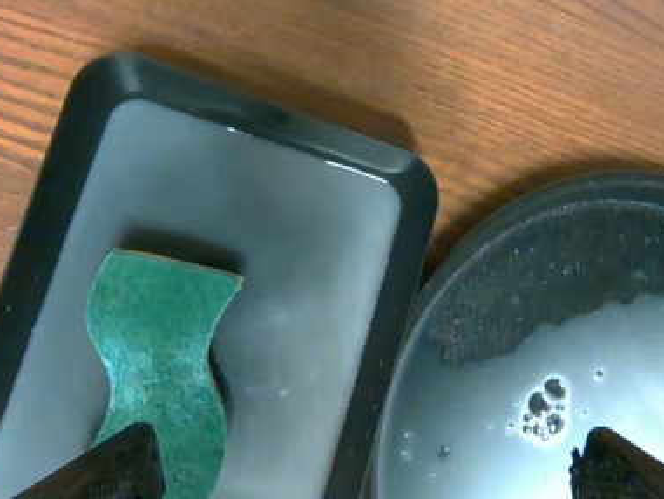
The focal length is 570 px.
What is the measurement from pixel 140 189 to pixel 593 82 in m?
0.29

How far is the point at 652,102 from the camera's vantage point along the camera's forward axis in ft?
1.23

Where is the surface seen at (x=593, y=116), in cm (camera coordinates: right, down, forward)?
(17.5, -8.9, 36.6)

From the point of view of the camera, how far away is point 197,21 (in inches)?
12.80

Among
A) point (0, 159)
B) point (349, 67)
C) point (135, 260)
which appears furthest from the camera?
point (349, 67)

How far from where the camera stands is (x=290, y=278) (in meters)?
0.32

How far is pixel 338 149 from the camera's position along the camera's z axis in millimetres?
317

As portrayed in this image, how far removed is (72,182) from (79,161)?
0.48 inches

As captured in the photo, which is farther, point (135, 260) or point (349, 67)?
point (349, 67)

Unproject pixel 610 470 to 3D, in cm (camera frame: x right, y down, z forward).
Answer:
(4.2, 3.3, 8.1)

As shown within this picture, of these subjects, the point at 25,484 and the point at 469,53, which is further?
the point at 469,53

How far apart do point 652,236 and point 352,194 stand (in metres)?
0.20

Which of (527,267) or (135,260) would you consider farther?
(527,267)

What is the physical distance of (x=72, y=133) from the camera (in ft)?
0.92

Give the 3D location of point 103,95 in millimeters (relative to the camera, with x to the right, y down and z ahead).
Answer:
(-115, -78, 295)

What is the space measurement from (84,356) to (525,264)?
255 millimetres

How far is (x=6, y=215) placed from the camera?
0.978 ft

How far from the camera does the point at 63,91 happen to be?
0.31 metres

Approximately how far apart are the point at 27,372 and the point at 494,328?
0.26 meters

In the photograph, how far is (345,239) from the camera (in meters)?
0.33

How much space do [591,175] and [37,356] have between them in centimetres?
32.7

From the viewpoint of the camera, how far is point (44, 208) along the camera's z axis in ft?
0.89

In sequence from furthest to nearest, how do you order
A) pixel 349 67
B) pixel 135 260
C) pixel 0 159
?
pixel 349 67 > pixel 0 159 > pixel 135 260
